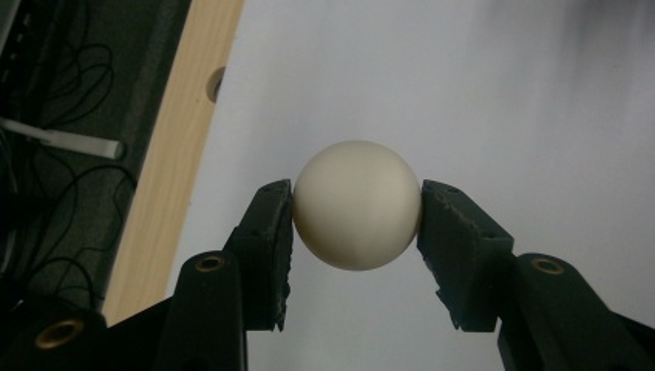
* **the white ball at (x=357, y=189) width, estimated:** 3.5 centimetres
